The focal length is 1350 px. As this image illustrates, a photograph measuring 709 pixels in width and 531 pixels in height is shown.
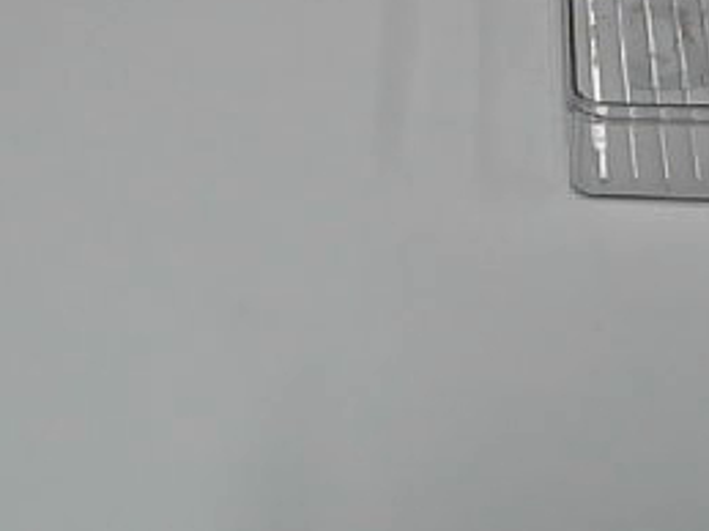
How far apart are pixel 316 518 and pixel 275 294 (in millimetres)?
84

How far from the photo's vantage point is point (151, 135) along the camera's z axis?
1.626ft

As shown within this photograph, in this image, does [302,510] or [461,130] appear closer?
[302,510]

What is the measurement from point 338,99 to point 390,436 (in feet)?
0.49

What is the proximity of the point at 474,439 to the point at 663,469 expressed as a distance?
0.06 meters

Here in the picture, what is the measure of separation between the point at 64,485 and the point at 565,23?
9.15 inches

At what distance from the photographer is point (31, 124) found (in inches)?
19.64

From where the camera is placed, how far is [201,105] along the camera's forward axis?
19.87 inches

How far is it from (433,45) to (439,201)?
82 millimetres

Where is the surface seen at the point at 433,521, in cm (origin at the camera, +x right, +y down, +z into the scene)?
(2.3, 7.5, 39.7)

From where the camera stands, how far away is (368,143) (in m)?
0.49

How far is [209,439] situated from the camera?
41.5cm

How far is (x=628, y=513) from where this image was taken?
1.307 ft

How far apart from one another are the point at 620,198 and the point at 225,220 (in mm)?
139

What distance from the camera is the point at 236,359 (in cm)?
43.3

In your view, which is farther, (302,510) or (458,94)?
(458,94)

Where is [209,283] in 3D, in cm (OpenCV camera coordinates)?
(-4.9, 0.6, 45.2)

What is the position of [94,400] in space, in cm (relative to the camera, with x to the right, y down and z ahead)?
(-8.1, 4.2, 42.3)

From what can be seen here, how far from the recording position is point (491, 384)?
1.400 ft

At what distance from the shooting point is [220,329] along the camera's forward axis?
440 millimetres
